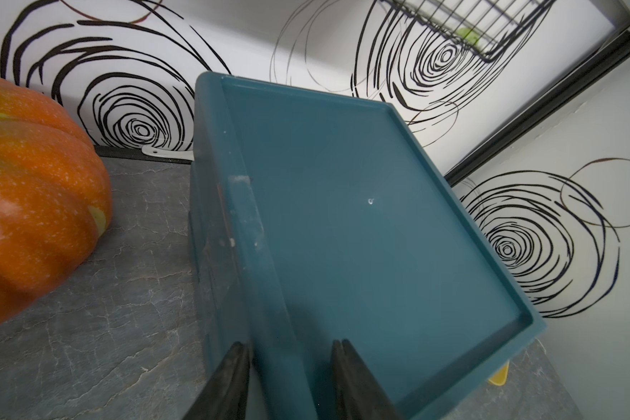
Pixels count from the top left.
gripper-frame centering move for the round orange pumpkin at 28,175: Left by 19.0 cm and up by 3.3 cm.
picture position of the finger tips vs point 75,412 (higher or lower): Higher.
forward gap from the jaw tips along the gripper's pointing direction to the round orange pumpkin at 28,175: 10.6 cm.
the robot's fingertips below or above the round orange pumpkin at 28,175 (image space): Below.
